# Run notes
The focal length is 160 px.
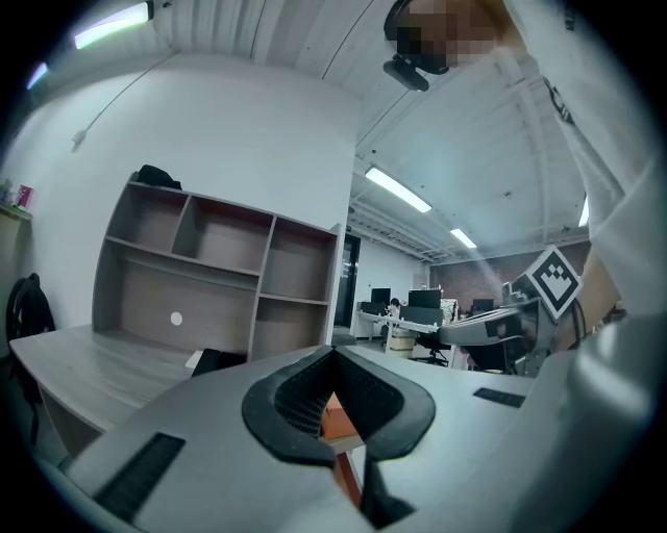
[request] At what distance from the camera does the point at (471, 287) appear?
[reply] The camera is 3.88 m from the point at (471, 287).
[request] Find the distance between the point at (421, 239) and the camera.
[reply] 3.74 m.
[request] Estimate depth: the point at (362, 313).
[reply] That's 3.54 m.
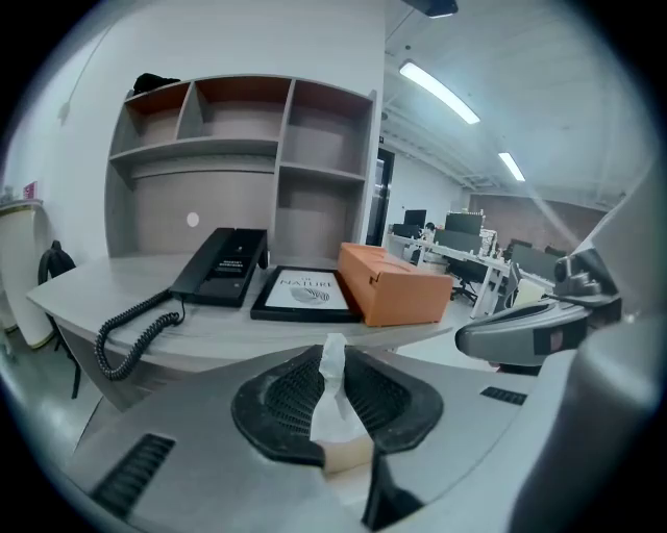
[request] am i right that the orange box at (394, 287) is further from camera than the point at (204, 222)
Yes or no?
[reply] no
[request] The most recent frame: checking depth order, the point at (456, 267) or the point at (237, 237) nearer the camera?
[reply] The point at (237, 237) is in front.
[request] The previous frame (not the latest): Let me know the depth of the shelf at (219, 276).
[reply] Around 0.52 m.
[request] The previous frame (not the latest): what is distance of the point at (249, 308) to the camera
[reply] It's roughly 0.57 m from the lens.
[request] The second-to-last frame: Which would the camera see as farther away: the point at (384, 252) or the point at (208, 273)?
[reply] The point at (384, 252), I'd say.
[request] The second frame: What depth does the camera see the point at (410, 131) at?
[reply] About 2.22 m.
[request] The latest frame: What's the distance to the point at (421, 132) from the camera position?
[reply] The camera is 2.06 m from the point at (421, 132).
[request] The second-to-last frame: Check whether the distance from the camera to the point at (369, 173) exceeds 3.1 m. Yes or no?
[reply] no
